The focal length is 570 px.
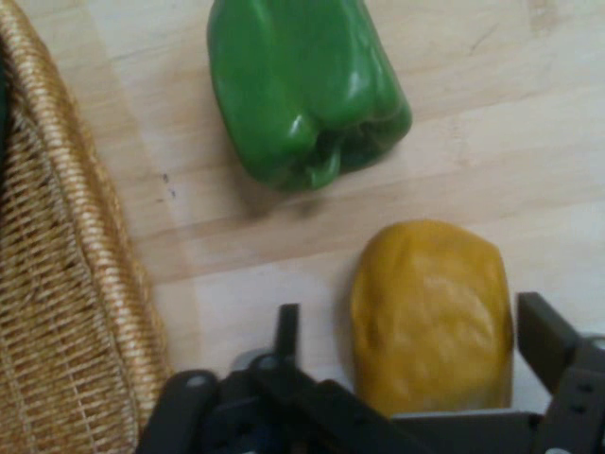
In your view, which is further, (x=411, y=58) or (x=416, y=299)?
(x=411, y=58)

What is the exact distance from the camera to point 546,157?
0.793 feet

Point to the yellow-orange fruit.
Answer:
[430, 318]

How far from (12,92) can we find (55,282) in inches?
3.65

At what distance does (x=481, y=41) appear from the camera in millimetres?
251

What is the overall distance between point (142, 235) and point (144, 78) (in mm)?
77

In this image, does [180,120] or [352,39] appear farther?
[180,120]

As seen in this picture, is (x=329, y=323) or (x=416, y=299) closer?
(x=416, y=299)

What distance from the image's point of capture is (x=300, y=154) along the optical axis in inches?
8.03

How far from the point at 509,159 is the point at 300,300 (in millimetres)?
108

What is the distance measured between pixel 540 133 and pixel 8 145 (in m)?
0.244

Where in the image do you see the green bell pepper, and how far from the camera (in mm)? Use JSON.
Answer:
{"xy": [303, 86], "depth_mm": 200}

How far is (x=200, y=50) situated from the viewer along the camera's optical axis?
0.275 metres

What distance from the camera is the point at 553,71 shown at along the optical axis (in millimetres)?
245

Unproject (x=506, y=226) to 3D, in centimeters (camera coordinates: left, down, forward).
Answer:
(-8.5, 0.0, 24.2)

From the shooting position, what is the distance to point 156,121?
27.5 centimetres

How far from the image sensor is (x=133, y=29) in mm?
283

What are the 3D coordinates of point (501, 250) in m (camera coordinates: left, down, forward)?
(-0.083, 0.010, 0.241)

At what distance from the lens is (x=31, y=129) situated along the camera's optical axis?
0.278 metres
